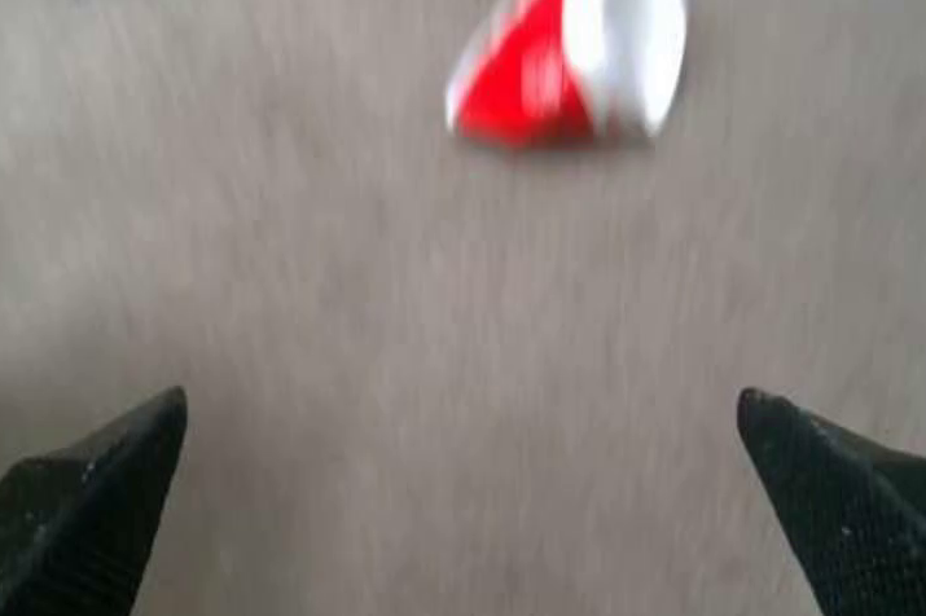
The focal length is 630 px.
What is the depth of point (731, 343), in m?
0.23
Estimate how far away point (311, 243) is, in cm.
27.0
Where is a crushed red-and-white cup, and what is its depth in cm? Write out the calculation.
Position in the image: (575, 48)
Opposite edges: (472, 39), (685, 39)
Size in pixels = 685 - 472 = 213 px
Physical size ~ 10.0 cm
Distance = focal length * physical size / size in pixels = 630 * 10.0 / 213 = 29.6 cm
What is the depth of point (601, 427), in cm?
22.8
